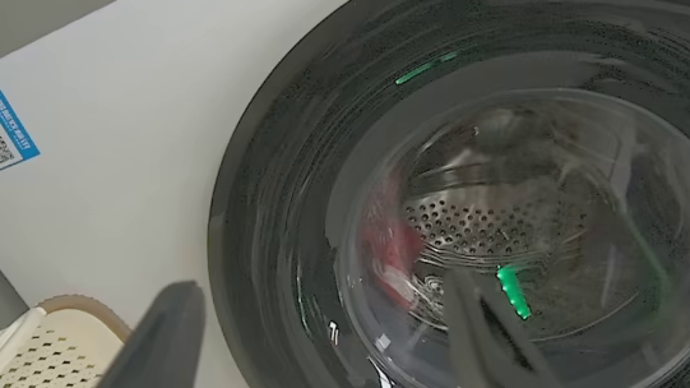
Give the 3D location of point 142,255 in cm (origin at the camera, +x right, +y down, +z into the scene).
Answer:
(-16.9, 5.2, 51.9)

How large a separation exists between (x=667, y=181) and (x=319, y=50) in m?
0.273

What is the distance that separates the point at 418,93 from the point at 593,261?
0.233 meters

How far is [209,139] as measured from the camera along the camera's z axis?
455 mm

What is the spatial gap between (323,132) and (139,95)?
0.137 m

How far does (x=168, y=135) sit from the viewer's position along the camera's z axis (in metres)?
0.457

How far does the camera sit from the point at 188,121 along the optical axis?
1.475ft

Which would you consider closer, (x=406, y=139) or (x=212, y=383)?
(x=406, y=139)

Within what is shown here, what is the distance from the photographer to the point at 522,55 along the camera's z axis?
0.391 metres

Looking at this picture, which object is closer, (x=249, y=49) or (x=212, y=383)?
(x=249, y=49)

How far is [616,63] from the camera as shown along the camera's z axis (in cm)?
38.8

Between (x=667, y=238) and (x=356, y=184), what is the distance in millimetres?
242

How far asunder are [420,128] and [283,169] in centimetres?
9.8

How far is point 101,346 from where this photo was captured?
0.526 meters

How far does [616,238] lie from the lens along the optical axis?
513mm

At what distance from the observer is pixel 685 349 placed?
0.475m

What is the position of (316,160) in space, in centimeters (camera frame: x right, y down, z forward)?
(-2.1, -2.3, 43.2)

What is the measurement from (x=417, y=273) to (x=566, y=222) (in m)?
0.134

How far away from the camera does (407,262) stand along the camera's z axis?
554 millimetres

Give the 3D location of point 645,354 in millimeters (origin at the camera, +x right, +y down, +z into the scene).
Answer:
(234, 126, 499)
